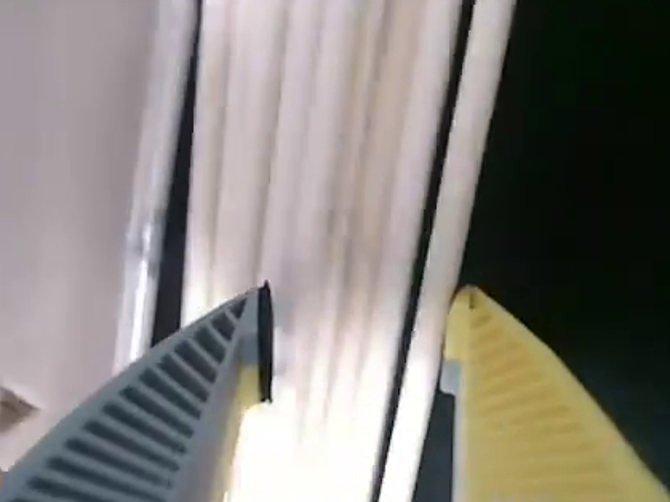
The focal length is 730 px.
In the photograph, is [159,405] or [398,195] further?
[398,195]

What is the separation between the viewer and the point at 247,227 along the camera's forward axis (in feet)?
0.437

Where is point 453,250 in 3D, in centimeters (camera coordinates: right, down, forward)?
(2.0, 0.0, 12.5)

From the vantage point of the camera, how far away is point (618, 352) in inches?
4.77

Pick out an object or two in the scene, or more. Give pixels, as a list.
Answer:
- loose chopsticks [322, 66]

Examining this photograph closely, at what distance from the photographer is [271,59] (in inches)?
4.79

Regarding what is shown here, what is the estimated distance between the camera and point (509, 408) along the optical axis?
0.102 metres

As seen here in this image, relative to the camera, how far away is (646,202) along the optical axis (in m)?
0.114

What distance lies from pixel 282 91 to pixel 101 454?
0.065 m

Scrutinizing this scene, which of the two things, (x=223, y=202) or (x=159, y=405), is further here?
(x=223, y=202)

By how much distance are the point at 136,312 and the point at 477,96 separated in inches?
3.35

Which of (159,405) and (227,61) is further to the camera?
(227,61)

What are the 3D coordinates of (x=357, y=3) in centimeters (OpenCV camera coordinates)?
(0.4, -4.0, 11.4)

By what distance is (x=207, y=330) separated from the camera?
117mm

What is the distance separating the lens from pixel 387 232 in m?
0.126

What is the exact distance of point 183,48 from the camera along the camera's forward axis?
138 millimetres

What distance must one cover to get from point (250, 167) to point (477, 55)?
0.043 m
